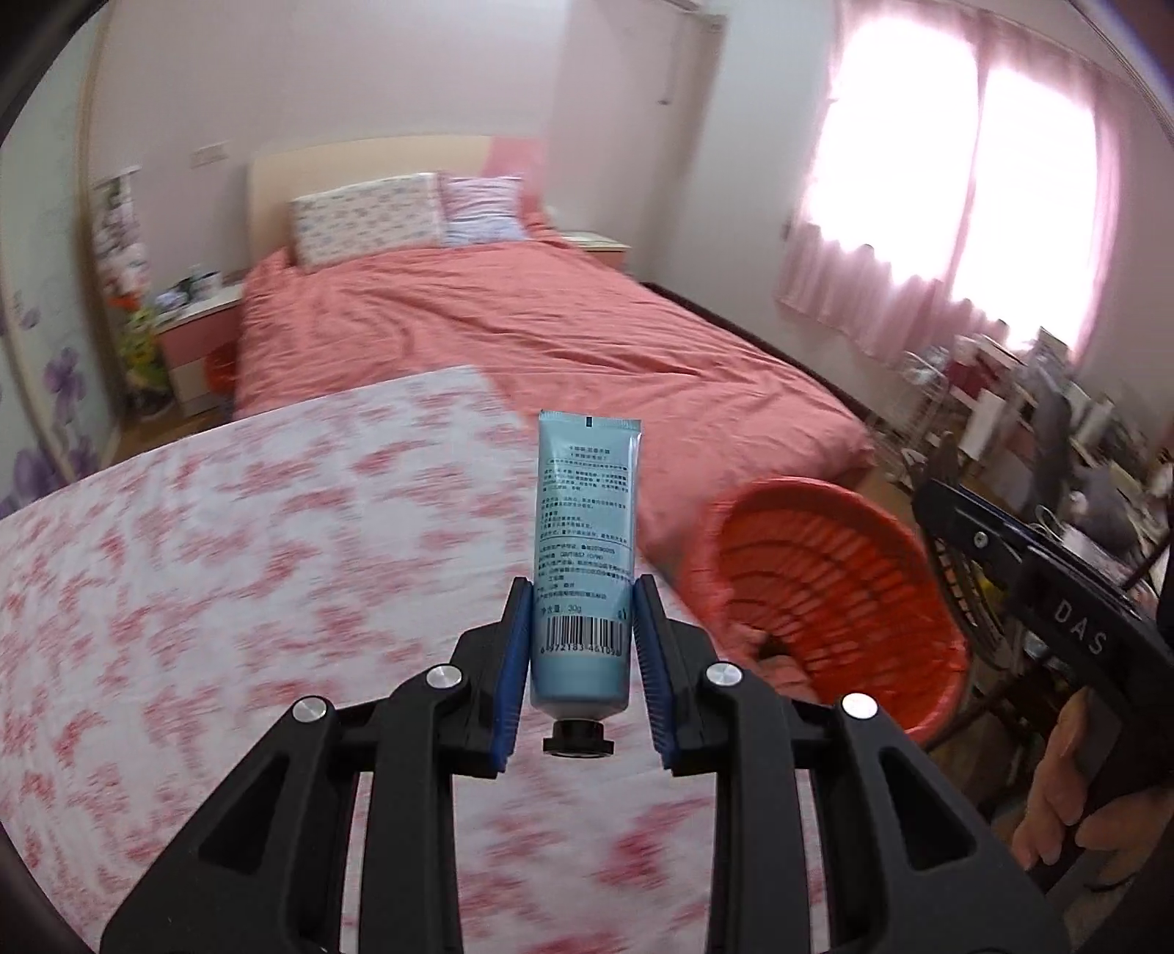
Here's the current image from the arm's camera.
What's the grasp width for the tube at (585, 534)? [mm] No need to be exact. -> roughly 25 mm
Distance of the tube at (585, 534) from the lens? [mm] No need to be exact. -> roughly 124 mm
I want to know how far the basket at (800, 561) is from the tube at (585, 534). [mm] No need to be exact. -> roughly 414 mm
